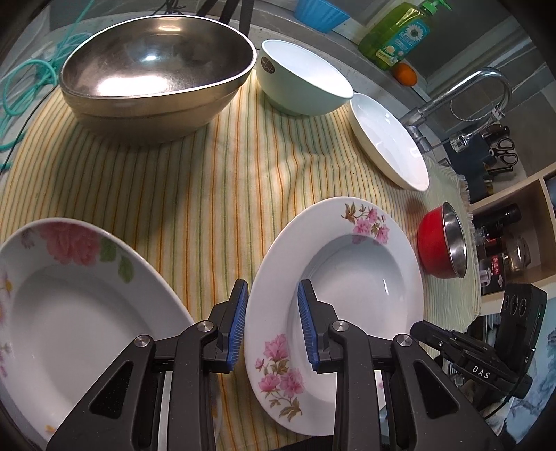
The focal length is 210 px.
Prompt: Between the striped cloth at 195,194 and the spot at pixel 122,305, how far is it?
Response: 0.09 m.

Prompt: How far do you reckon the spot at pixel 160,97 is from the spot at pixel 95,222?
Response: 0.09 m.

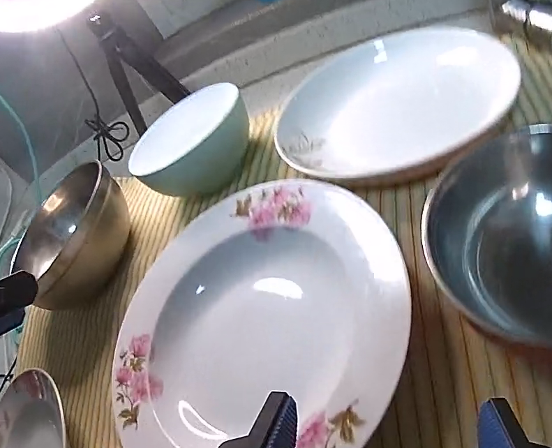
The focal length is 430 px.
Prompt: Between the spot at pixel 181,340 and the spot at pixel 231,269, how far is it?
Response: 0.06 m.

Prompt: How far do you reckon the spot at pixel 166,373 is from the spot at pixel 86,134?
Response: 0.52 m.

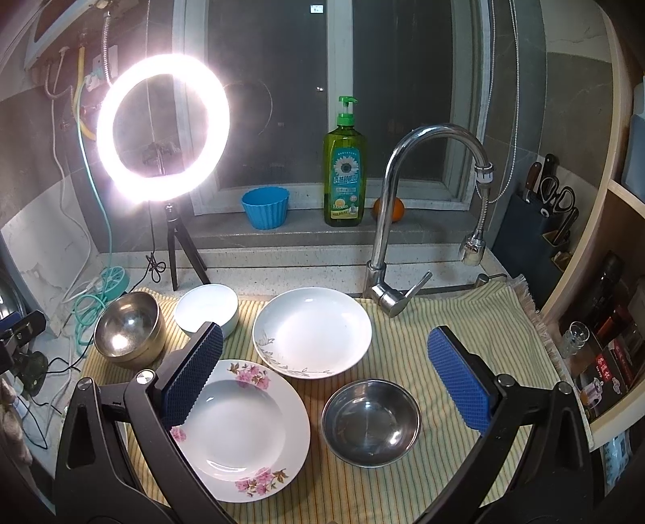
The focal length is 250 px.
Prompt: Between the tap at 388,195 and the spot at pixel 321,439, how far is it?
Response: 0.34 m.

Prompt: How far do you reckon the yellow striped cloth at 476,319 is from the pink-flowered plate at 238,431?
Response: 0.43 m.

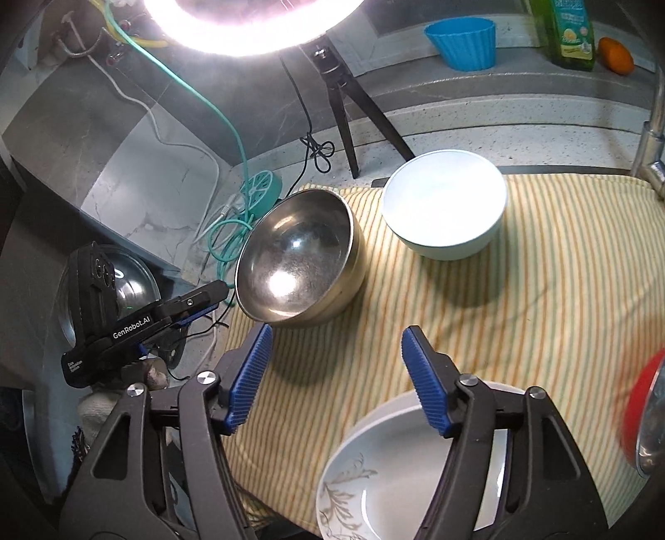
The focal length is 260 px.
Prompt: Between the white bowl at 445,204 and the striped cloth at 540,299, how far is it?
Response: 0.12 m.

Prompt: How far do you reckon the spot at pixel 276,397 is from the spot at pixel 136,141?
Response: 0.55 m.

